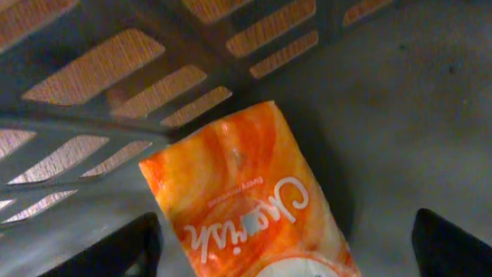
### Depth to the orange packet, please.
A: 8.8 cm
B: 4.4 cm
A

### Report the depth value at the grey basket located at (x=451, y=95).
A: 11.7 cm
B: 7.7 cm
A

### How far is the orange packet displaced sideways from the gripper fingers?
Left: 1.3 cm.

### How much do the fingers need to go left or right to get in line with the grey basket?
A: left: 6.6 cm
B: right: 6.6 cm
B

